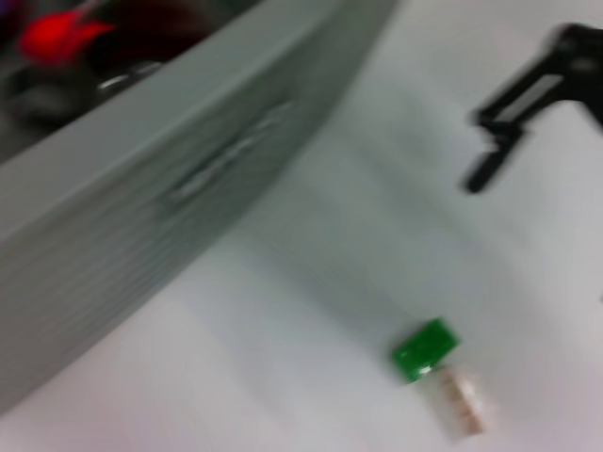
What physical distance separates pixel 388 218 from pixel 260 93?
0.154 metres

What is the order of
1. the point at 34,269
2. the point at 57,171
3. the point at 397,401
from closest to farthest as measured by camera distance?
the point at 57,171
the point at 34,269
the point at 397,401

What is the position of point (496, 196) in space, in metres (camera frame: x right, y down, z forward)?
(0.111, -0.019, 0.320)

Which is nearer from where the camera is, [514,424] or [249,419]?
[249,419]

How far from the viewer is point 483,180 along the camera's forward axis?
0.755 ft

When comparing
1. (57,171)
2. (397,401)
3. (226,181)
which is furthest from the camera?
(397,401)

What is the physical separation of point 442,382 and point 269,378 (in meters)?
0.077

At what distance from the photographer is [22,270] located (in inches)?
4.34

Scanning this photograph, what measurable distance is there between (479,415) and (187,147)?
196 millimetres

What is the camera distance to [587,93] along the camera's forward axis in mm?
201

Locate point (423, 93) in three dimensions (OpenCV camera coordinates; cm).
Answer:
(7.5, -8.0, 33.7)

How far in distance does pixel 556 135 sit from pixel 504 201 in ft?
0.224

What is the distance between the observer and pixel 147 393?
228 millimetres

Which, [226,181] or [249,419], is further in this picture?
[249,419]

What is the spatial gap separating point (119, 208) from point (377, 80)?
0.233 meters

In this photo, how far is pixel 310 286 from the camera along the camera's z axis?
0.267 m

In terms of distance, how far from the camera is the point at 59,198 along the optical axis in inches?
3.50

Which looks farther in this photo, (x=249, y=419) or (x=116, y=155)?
(x=249, y=419)

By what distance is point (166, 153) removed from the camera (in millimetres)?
128

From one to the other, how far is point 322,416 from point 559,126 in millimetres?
237

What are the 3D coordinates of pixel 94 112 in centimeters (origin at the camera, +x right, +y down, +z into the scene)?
(-3.4, -2.0, 9.7)

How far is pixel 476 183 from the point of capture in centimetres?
23.2

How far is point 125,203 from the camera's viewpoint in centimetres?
13.1
